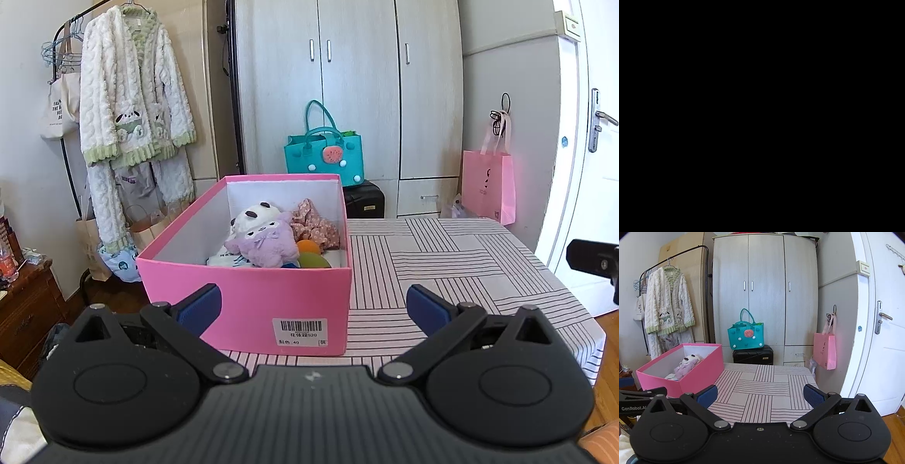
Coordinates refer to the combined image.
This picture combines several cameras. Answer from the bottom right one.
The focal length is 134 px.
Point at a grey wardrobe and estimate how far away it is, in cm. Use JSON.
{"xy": [765, 285], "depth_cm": 112.8}
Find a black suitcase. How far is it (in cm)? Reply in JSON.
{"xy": [753, 355], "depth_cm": 113.0}
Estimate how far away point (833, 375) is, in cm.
93.2
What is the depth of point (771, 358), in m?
1.162
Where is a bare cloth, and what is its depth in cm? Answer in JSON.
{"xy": [762, 389], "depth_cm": 42.5}
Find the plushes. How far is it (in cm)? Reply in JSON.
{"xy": [688, 364], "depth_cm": 40.4}
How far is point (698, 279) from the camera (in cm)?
115.4
